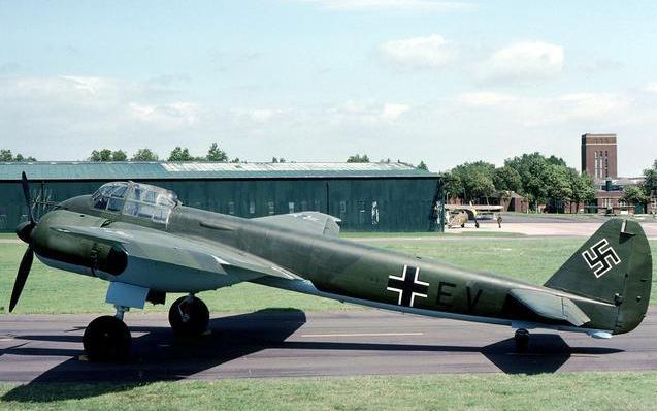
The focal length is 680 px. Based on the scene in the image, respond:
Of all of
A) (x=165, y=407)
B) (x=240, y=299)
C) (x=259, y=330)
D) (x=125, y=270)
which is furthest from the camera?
(x=240, y=299)

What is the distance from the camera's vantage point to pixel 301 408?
1132 cm

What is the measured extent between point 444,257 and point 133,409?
1189 inches

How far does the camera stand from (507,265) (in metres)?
34.9

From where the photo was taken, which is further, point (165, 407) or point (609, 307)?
point (609, 307)

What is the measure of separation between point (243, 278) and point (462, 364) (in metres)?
5.15

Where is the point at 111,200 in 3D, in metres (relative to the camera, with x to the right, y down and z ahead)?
(-5.36, -0.11, 16.78)

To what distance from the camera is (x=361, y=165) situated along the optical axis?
78188 mm

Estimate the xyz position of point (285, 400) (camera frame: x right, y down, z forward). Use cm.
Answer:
(-76, 339, 1182)

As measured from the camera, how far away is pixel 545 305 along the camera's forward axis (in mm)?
13969

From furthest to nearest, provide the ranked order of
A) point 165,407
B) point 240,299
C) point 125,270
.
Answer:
point 240,299, point 125,270, point 165,407

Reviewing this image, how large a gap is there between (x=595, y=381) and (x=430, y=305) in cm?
381

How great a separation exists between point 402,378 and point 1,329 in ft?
36.8

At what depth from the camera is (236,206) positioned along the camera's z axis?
66.1 metres

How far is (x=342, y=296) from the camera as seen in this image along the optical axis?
1598 cm

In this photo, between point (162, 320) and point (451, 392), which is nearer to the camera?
point (451, 392)

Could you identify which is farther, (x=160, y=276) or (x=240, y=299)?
(x=240, y=299)

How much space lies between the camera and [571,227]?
78375mm

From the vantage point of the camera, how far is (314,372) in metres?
14.0

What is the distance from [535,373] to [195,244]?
26.6ft

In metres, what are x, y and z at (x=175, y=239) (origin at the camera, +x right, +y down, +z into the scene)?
(-3.59, 0.79, 15.93)

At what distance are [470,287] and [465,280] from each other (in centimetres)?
20

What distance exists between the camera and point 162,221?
16734mm
